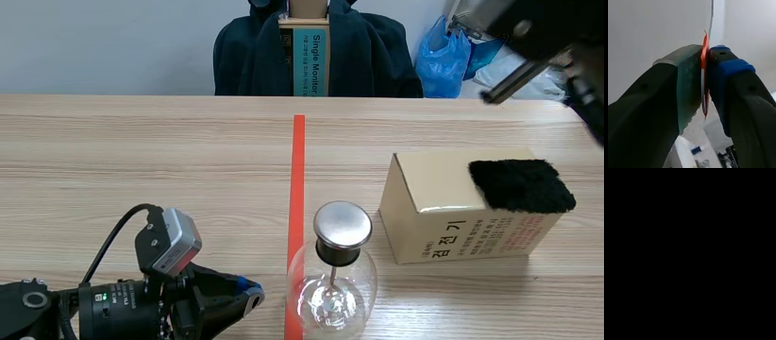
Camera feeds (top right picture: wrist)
Estimate the true distance between the spot at (620, 46) and the spot at (750, 37). Tell me briefly.

Looks like 0.83 m.

What's the difference between how far the spot at (729, 35) is and how far the spot at (620, 46) is from the camera? Tell me briefly.

About 0.24 m further away.

In three-dimensional space, how far apart are the spot at (667, 46) and the spot at (749, 105)? Tell me briefly.

Somewhere around 1.52 m.

Tell me the distance from the viewpoint to the spot at (750, 37). Tell me briefly.

The spot at (750, 37) sits about 1.78 m away.

